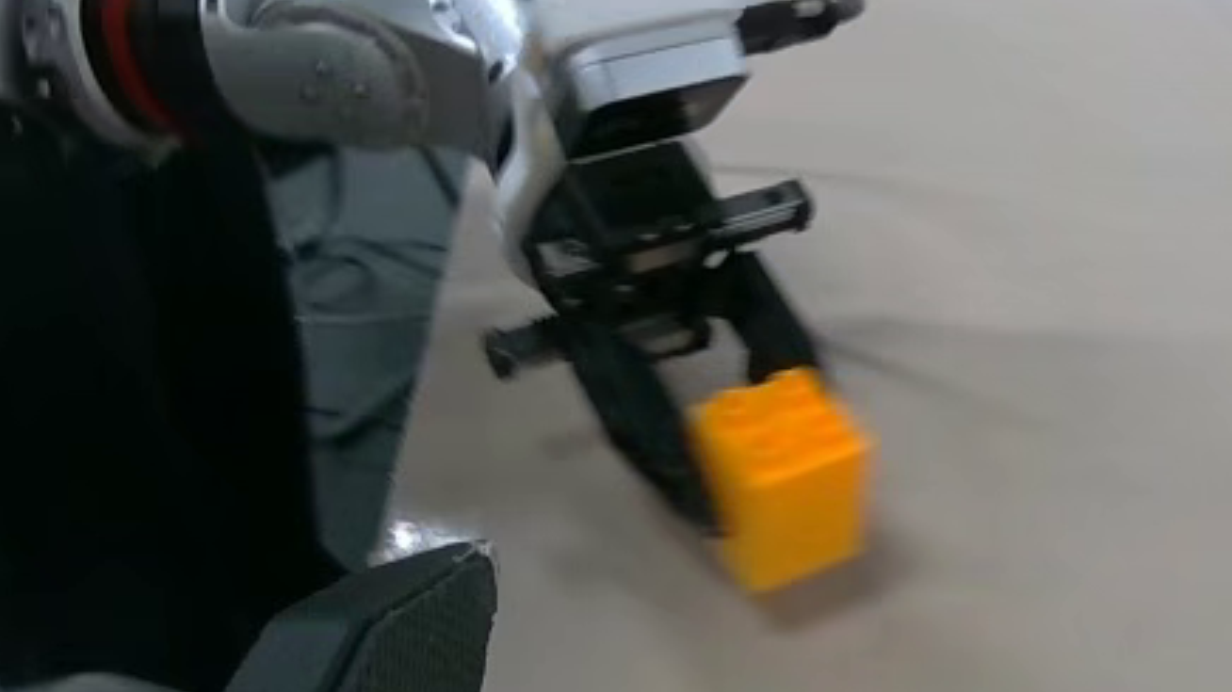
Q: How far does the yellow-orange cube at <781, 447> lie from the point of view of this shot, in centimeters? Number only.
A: 26.8
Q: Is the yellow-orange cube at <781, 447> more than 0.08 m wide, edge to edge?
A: No
